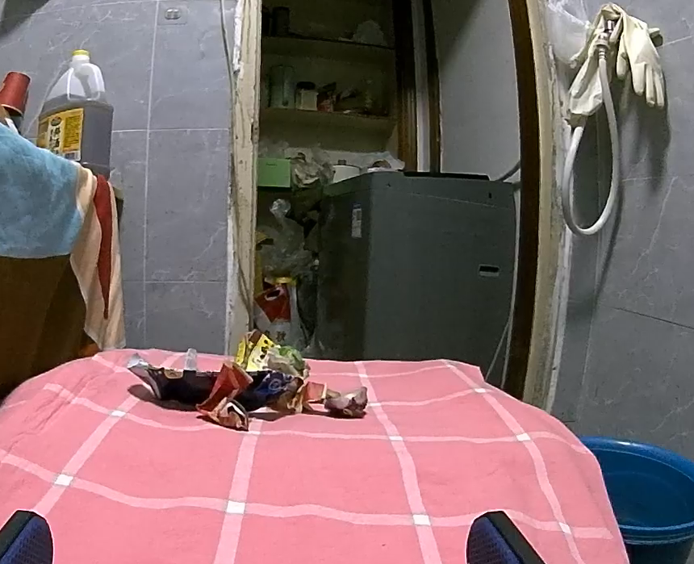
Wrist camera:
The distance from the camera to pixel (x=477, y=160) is 180.2 cm.
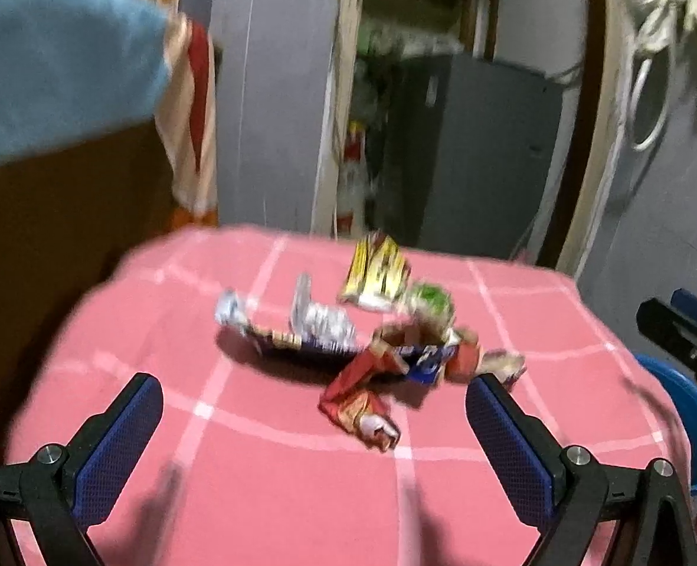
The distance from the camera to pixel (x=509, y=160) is 110.2 cm.
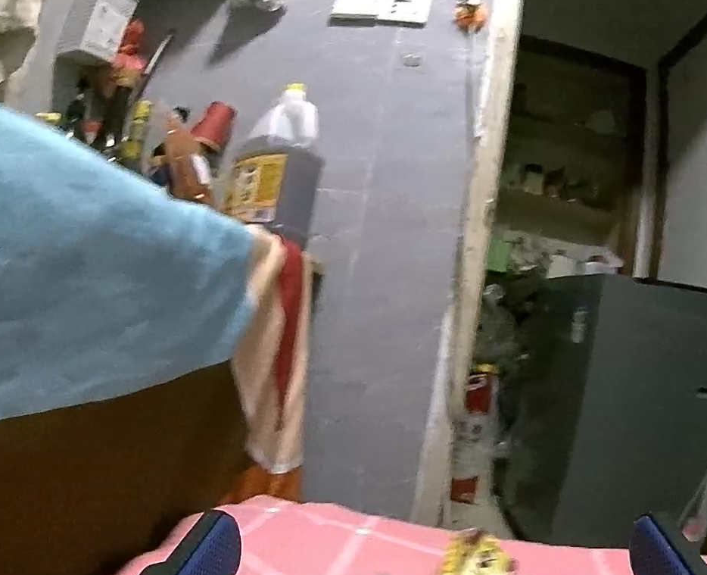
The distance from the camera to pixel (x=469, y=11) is 71.9 cm.
